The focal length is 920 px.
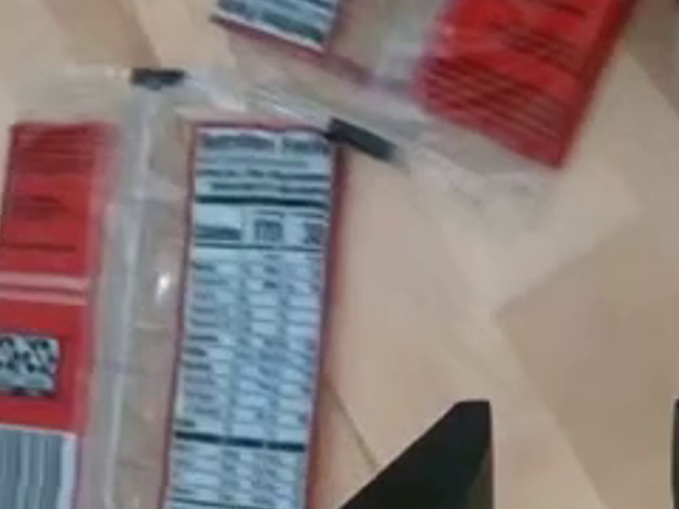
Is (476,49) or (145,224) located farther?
(145,224)

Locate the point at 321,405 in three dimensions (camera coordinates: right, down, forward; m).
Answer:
(-0.004, 0.040, 0.247)

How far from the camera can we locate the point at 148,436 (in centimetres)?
25.7

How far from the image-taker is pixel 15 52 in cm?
29.7

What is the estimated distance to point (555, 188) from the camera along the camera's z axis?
227 millimetres

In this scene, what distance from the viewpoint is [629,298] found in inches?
8.55

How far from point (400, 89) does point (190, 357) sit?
0.09 metres

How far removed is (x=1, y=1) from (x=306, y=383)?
0.509ft

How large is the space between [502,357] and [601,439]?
32 mm

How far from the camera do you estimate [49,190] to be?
0.918ft

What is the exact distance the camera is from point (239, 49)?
0.871 ft

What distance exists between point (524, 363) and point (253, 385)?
7.2 cm

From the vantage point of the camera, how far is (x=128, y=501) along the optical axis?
0.841 feet

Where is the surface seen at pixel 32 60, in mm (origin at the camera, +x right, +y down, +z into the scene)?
(-89, -57, 294)

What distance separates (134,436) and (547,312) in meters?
0.12

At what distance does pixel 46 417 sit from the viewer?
0.881ft

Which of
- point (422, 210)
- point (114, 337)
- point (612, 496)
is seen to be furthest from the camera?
point (114, 337)

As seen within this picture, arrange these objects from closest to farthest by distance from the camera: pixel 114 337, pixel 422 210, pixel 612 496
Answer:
pixel 612 496 → pixel 422 210 → pixel 114 337

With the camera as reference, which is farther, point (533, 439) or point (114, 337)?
point (114, 337)

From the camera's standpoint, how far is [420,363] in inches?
9.33

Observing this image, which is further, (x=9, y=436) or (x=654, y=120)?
(x=9, y=436)

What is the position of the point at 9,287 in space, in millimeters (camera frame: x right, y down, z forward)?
(-91, 10, 279)

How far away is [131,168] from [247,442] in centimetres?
8.4
